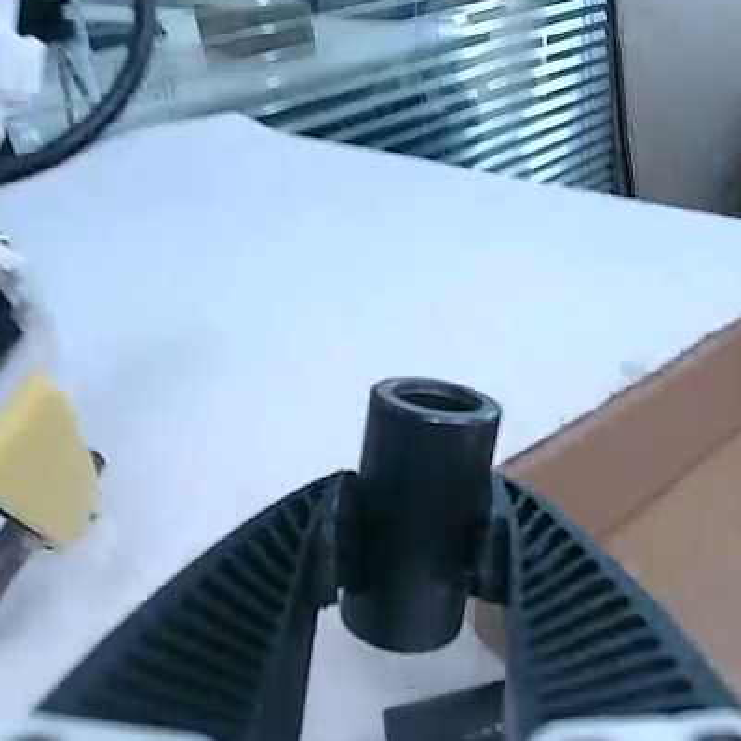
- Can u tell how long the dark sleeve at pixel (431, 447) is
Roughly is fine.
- Approximately 39 mm.
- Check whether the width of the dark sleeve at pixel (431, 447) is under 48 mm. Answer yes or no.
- Yes.
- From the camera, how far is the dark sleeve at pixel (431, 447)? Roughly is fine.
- Approximately 110 mm.
